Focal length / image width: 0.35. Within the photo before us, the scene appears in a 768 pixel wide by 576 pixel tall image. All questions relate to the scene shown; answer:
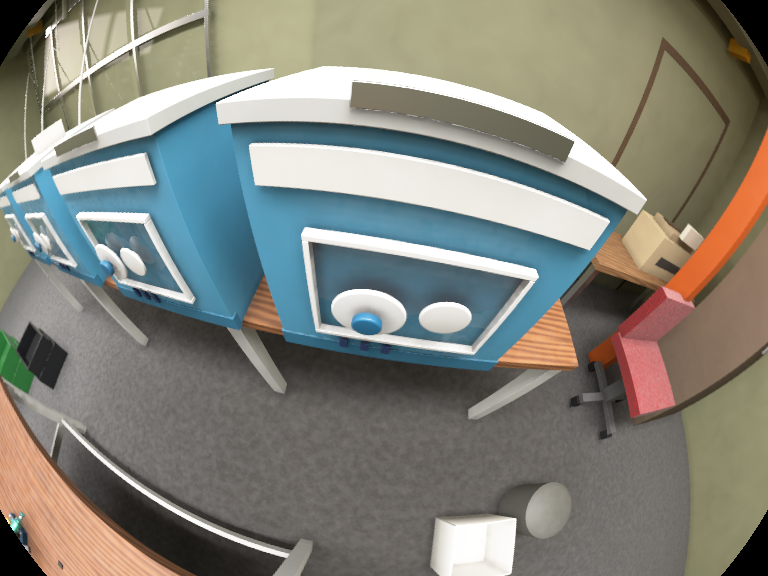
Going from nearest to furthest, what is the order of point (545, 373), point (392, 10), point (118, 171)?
point (118, 171) < point (545, 373) < point (392, 10)

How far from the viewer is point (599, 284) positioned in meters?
2.246

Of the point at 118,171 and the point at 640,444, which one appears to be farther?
the point at 640,444

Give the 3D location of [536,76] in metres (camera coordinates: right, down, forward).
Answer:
(0.896, -1.242, 1.037)

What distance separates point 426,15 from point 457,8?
0.178 meters

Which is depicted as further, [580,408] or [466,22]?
[580,408]

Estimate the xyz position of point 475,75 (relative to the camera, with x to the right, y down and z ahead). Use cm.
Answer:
(52.5, -121.8, 112.9)

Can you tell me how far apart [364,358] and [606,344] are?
1.791 meters

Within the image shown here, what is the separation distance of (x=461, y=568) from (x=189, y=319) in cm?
216.2

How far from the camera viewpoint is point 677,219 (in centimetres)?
139.6

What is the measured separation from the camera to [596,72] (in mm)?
871

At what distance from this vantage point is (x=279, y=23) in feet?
3.147

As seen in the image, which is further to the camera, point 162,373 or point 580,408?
point 580,408

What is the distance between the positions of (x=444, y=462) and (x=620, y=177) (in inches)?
55.58

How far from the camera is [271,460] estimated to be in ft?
3.503

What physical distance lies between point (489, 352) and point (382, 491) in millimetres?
990

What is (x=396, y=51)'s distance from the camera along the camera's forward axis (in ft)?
3.548

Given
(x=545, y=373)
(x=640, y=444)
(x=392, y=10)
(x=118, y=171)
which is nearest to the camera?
(x=118, y=171)

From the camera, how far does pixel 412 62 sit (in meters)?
1.126

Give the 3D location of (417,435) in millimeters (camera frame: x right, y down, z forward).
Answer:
(177, 778, 1257)

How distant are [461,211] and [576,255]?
0.704 ft

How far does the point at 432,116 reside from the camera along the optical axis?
8.64 inches

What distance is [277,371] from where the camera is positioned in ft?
3.821
